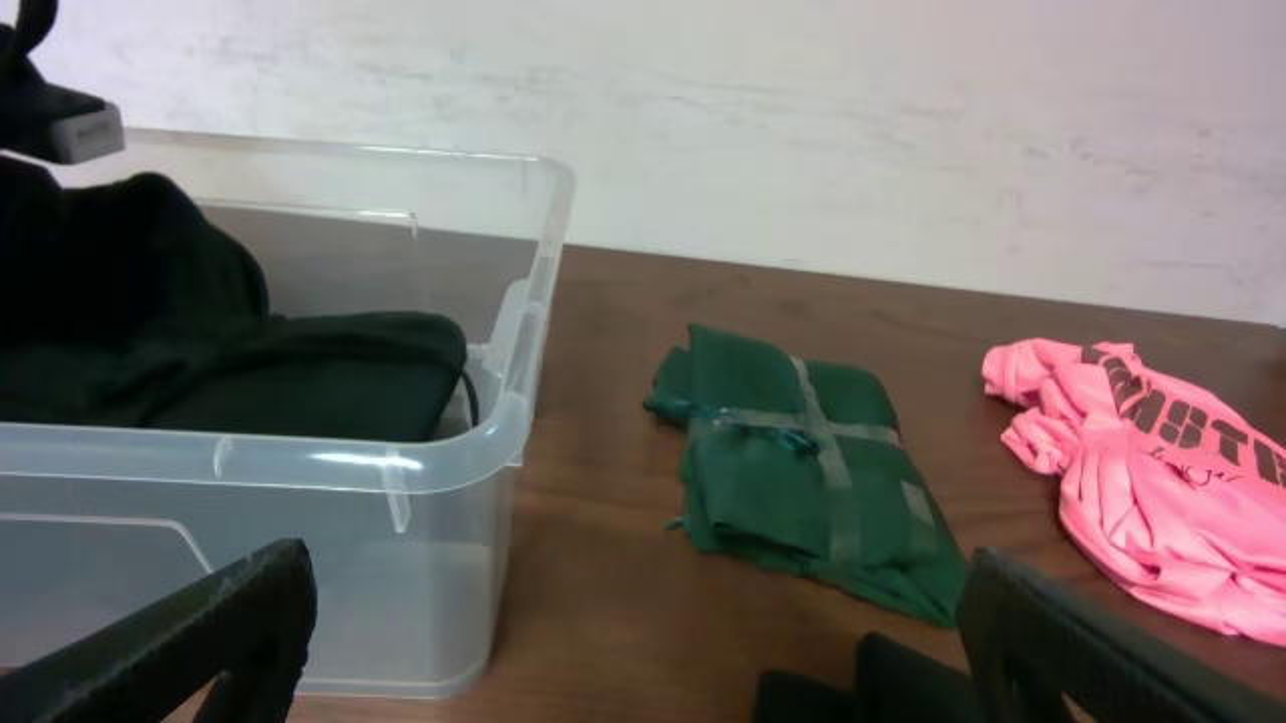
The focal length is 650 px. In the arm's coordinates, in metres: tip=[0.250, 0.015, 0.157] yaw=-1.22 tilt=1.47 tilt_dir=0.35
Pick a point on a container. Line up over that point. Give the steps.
Container: pixel (302, 472)
Going straight down, the gripper lands: below the image
Error right in the image ≈ -0.083 m
Error up in the image ≈ 0.060 m
Image right, in the arm's axes = (cos(yaw), sin(yaw)) = (cos(-1.22), sin(-1.22)) = (0.344, -0.939)
Image up, in the arm's axes = (-sin(yaw), cos(yaw)) = (0.939, 0.344)
Move = error right · image right + error up · image up = -0.083 · (0.344, -0.939) + 0.060 · (0.939, 0.344) = (0.028, 0.099) m
Target = tip + move = (0.250, 0.015) + (0.028, 0.099) = (0.278, 0.114) m
Length of the move = √(0.028² + 0.099²) = 0.103 m
Lined up before moving (within 0.02 m)? 0.103 ≥ 0.02, so no
